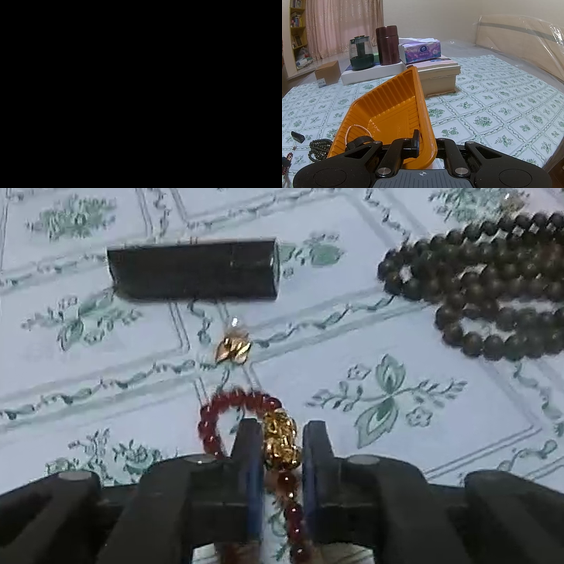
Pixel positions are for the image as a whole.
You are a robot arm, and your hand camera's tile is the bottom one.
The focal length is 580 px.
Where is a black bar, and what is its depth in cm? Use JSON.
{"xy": [193, 271], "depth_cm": 23.7}
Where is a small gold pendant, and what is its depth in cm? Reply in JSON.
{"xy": [233, 344], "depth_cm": 21.9}
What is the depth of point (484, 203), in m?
0.278
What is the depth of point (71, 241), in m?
0.283
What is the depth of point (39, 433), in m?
0.193
